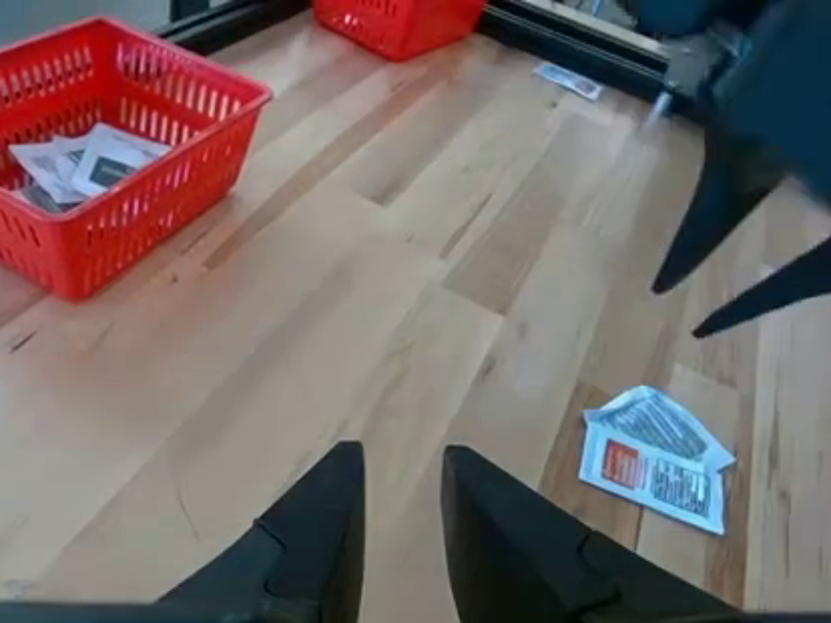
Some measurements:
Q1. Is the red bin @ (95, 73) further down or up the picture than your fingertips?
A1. up

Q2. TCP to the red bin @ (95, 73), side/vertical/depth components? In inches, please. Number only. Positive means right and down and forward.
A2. (-6.1, -3.4, 11.6)

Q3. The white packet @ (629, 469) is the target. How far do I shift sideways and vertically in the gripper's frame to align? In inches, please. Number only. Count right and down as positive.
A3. (4.3, 3.3)

